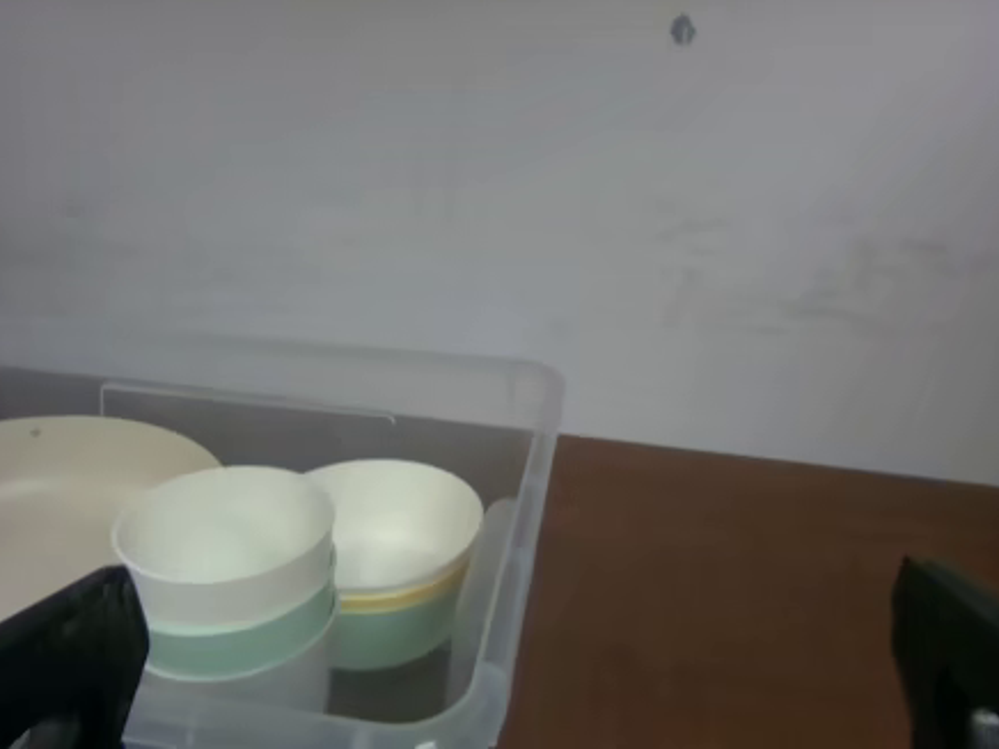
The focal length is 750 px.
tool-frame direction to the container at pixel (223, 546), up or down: Down
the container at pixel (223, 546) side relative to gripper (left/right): Left
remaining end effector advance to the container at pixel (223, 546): 148 millimeters
